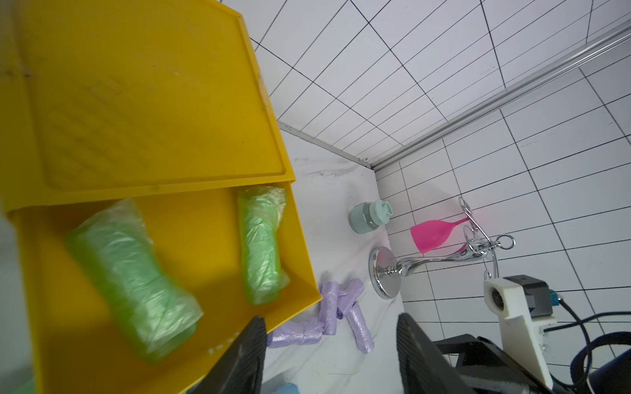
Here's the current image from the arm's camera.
**Question:** If you want to line up with the green roll at x=156, y=312, is it a left or a right move?
**Answer:** left

**Question:** What forward advance puts the fingertips level with the green roll at x=156, y=312?
**Answer:** roughly 4.3 centimeters

